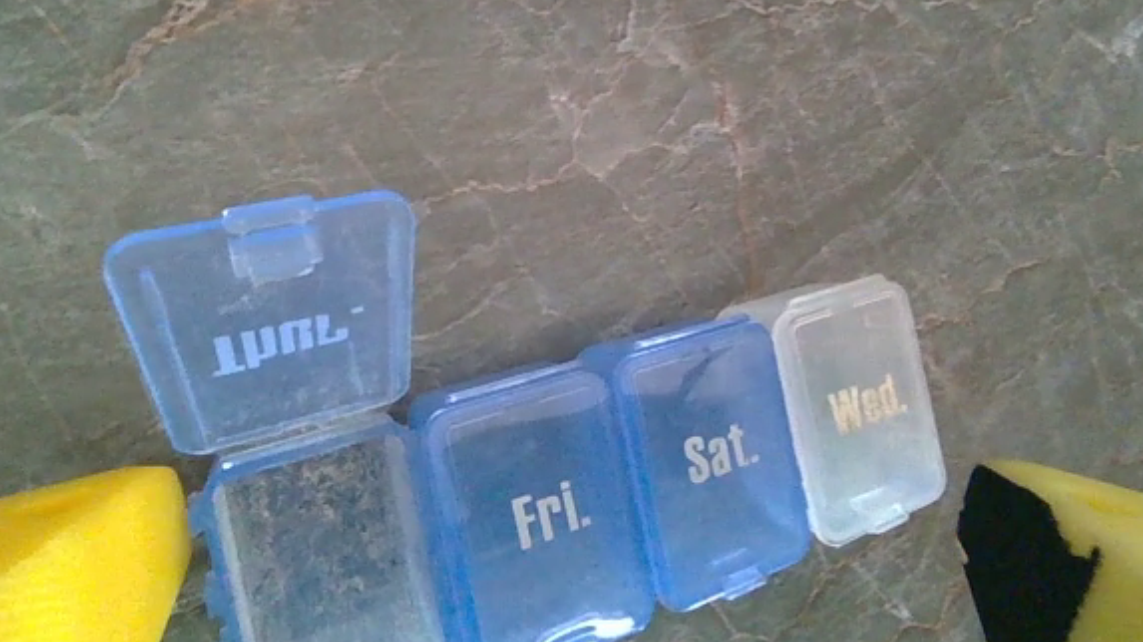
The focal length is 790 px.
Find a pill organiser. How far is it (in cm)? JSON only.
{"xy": [487, 541], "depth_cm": 10.5}
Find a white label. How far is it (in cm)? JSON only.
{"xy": [533, 511], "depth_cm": 10.8}
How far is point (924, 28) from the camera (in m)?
0.172
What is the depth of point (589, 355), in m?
0.120
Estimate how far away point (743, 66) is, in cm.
15.4
